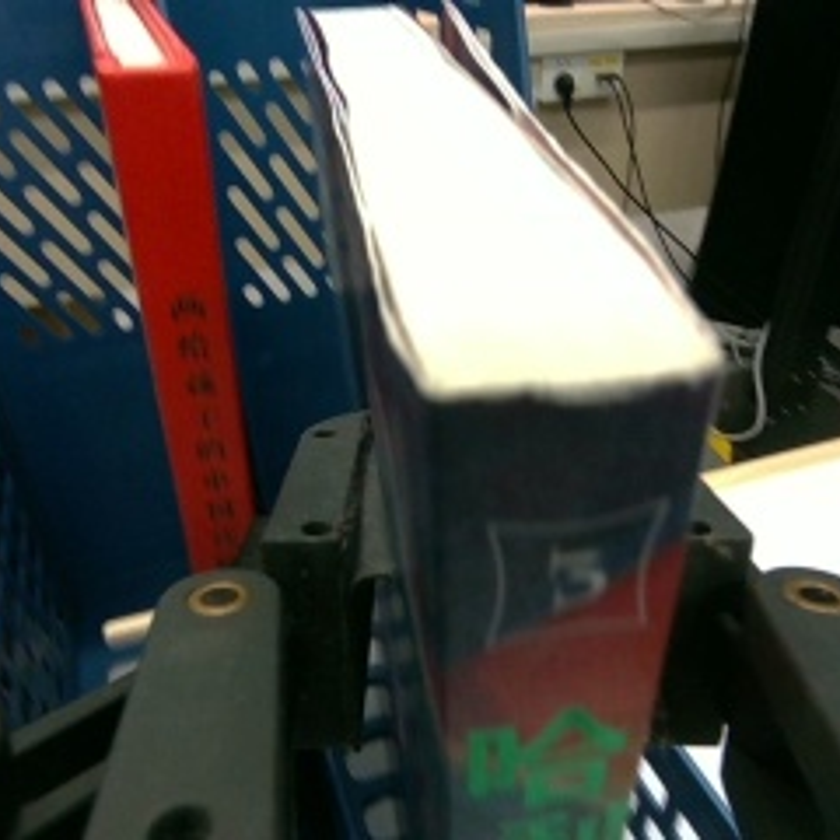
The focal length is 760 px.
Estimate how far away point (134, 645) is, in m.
0.326
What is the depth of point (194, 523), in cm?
10.2
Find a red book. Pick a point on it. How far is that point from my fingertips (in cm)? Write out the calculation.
Where the fingertips would meet: at (485, 464), depth ≈ 11.2 cm
Red book: at (145, 61), depth ≈ 8.8 cm
Ahead = object depth - fingertip depth = 8.8 - 11.2 = -2.4 cm
Right of the fingertips ≈ -4.2 cm
Down from the fingertips ≈ -4.9 cm
Distance = √(ahead² + right² + down²) = √((-2.4)² + (-4.2)² + (-4.9)²) = 6.9 cm
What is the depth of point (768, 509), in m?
0.400
